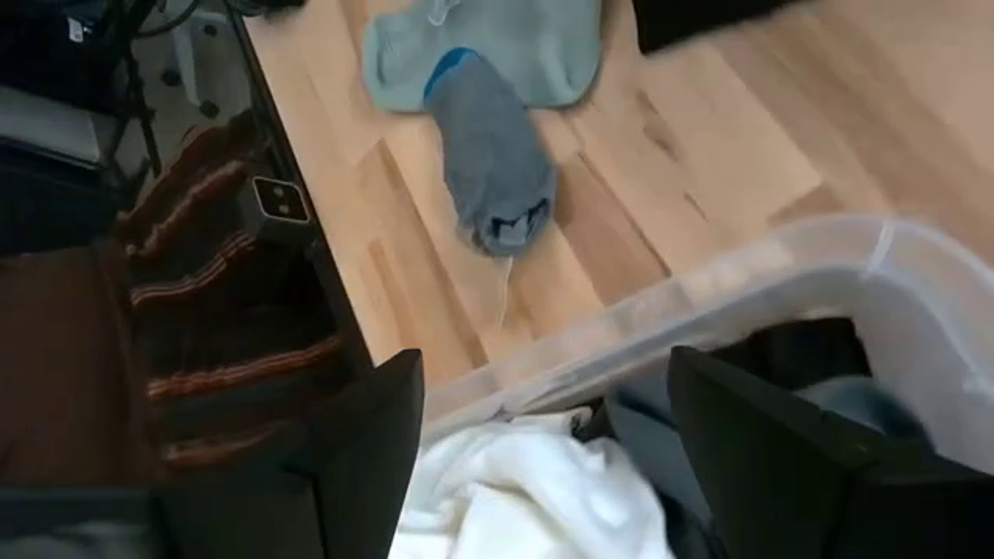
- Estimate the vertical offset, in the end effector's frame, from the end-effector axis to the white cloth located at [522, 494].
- down: 0.078 meters
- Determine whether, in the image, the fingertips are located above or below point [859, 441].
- above
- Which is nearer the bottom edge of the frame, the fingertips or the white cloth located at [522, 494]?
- the white cloth located at [522, 494]
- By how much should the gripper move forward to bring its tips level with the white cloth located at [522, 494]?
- roughly 0.045 meters
